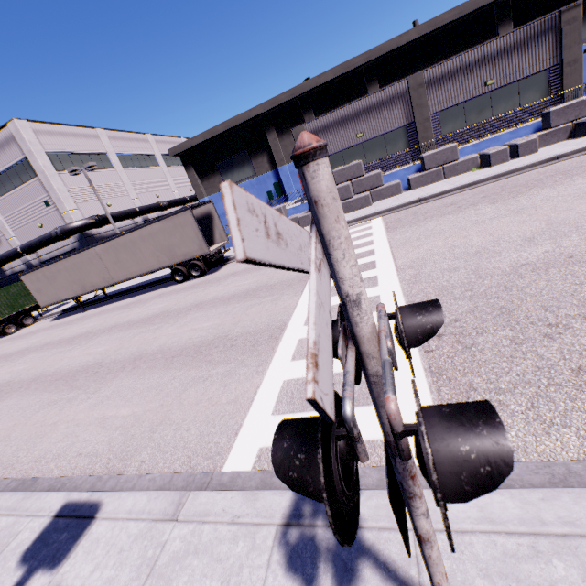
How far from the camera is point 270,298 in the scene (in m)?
9.94

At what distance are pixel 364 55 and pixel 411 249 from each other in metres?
23.8

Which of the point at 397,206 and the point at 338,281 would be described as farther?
the point at 397,206

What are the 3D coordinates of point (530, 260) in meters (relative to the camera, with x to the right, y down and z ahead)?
(5.10, -0.70, 6.29)

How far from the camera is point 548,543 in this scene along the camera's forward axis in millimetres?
2094

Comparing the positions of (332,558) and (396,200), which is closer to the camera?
(332,558)

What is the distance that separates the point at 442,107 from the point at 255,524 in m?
23.7

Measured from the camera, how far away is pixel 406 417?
3.77 metres

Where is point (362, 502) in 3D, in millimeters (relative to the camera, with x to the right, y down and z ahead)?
(649, 1964, 2750)

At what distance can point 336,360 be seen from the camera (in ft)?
17.8

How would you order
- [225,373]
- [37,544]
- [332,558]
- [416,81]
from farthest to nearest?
[416,81] > [225,373] > [37,544] > [332,558]

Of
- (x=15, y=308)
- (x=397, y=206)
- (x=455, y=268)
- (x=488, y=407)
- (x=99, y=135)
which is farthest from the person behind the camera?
(x=99, y=135)

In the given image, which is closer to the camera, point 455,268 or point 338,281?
point 338,281

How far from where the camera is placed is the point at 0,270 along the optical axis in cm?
3091

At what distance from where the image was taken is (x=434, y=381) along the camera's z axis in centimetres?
416

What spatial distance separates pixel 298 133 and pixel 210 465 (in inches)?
869

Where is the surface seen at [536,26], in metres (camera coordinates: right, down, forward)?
(13.73, -15.07, 16.55)

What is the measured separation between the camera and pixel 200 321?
10211mm

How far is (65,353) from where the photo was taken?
12.5m

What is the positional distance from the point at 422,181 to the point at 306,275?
12.6 m

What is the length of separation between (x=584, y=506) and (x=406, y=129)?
73.9ft

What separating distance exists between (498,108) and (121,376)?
24802 millimetres

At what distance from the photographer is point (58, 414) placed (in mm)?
7395
